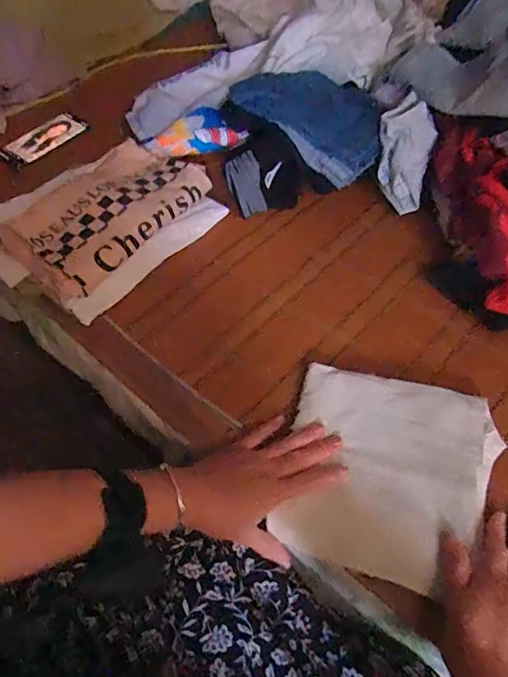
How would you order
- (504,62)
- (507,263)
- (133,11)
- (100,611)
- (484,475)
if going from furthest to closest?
(133,11)
(504,62)
(507,263)
(484,475)
(100,611)

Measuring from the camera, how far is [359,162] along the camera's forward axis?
73.6cm

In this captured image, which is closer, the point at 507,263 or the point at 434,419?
the point at 434,419

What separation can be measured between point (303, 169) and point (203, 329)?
1.015 feet

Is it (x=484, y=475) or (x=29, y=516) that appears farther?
(x=484, y=475)

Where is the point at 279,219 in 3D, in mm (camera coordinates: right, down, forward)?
(38, -180, 744)

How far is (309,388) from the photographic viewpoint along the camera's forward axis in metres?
0.551

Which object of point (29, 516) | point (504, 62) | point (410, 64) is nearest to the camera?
point (29, 516)

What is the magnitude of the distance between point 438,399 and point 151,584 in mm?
352

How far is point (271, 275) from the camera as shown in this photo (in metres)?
0.687

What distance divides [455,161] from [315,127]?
0.205 m

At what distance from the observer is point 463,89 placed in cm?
68.8

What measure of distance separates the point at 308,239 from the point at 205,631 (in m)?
0.524

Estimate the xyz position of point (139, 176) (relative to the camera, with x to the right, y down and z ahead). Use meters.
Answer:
(-0.173, -0.244, 0.732)

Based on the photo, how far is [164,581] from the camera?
44.0 cm

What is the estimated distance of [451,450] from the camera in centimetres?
50.4

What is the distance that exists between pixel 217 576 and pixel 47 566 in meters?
0.170

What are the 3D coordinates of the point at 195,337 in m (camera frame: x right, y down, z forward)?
(-0.076, -0.001, 0.620)

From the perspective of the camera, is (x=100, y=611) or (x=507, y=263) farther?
(x=507, y=263)

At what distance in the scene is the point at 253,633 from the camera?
0.437 meters

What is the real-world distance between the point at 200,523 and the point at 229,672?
0.129 meters

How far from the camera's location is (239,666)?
1.386 ft

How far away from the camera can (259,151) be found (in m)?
0.742
